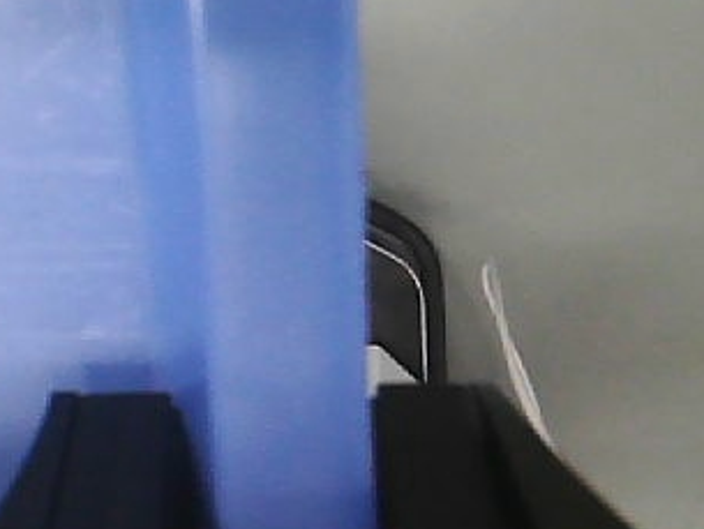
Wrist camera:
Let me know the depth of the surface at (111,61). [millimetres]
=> About 130 millimetres from the camera.
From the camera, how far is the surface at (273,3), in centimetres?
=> Approximately 10.1 centimetres.
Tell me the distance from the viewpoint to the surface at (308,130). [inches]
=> Somewhere near 4.1 inches.
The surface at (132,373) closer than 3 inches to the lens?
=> no
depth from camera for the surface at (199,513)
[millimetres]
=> 111 millimetres, roughly.
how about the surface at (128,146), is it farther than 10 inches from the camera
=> no
